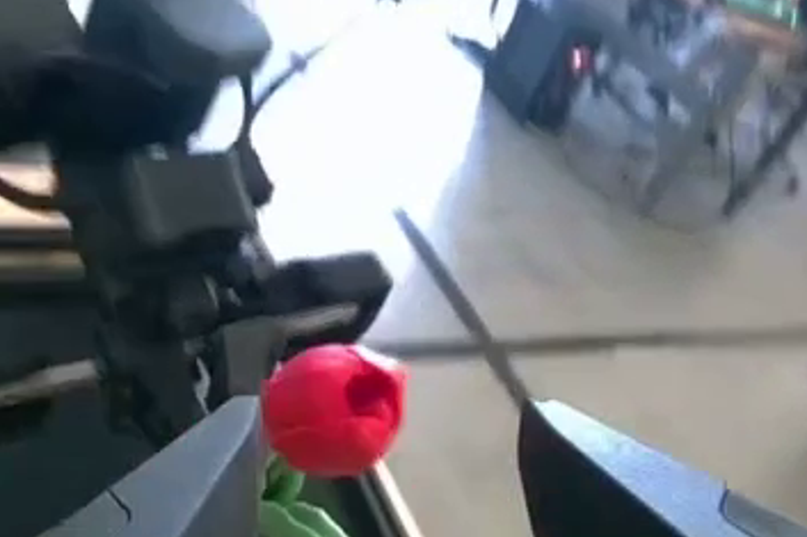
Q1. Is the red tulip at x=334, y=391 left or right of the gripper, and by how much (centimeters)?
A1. 1.2 left

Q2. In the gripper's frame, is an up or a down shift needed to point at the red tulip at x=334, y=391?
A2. down

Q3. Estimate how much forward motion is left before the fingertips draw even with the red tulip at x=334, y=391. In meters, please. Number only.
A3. 0.112

